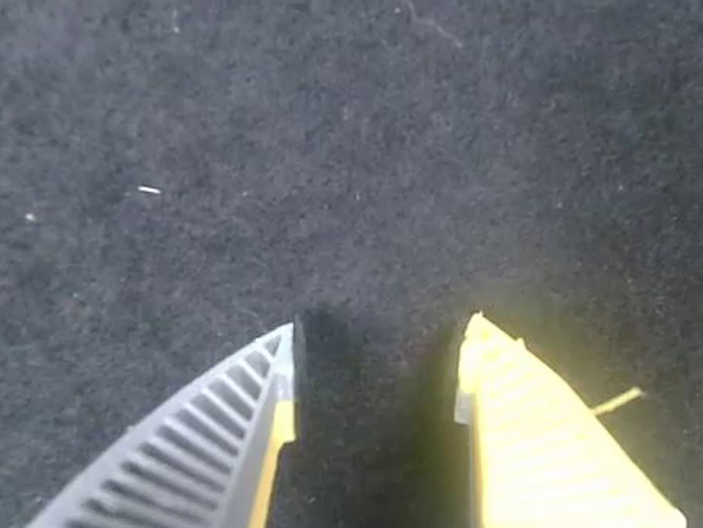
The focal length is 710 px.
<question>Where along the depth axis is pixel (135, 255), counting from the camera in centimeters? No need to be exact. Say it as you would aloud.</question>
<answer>twelve centimetres</answer>
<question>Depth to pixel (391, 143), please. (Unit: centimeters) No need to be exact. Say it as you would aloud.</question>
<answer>twelve centimetres</answer>
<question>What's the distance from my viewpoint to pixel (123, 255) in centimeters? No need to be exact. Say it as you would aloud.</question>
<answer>twelve centimetres</answer>
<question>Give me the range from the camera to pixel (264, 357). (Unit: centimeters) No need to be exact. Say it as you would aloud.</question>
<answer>eleven centimetres</answer>
